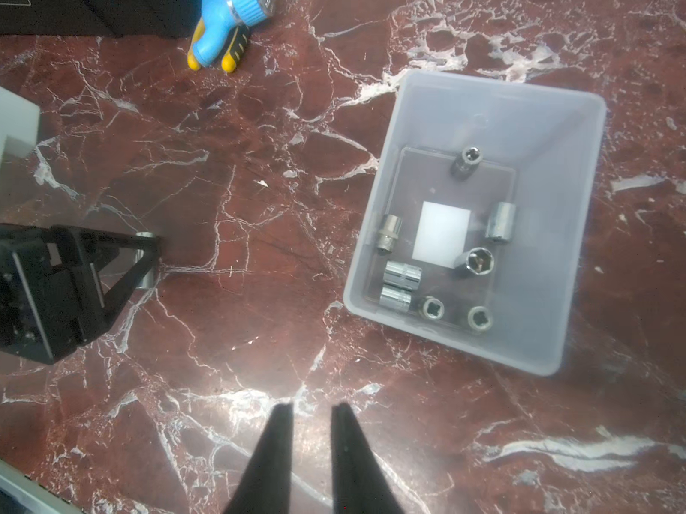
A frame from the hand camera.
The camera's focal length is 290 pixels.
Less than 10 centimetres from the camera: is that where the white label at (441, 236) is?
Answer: No.
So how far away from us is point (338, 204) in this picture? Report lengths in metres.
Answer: 0.250 metres.
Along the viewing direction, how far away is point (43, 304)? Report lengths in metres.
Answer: Estimated at 0.134 metres.
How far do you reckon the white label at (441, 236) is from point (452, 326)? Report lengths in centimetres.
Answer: It comes to 6.5 centimetres.
